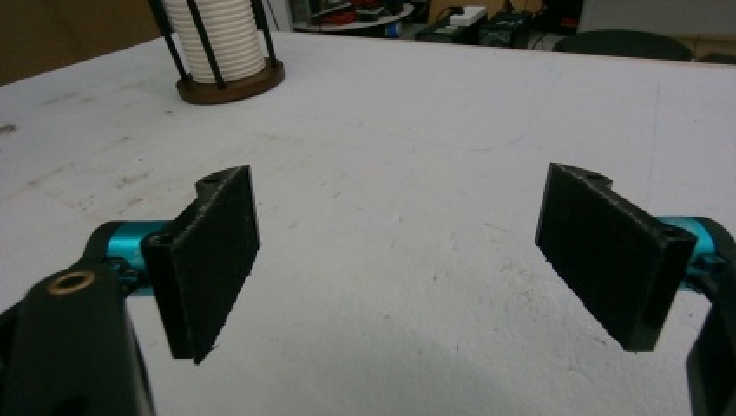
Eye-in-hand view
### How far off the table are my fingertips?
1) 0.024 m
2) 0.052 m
2)

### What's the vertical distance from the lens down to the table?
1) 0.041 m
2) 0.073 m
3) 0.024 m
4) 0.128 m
4)

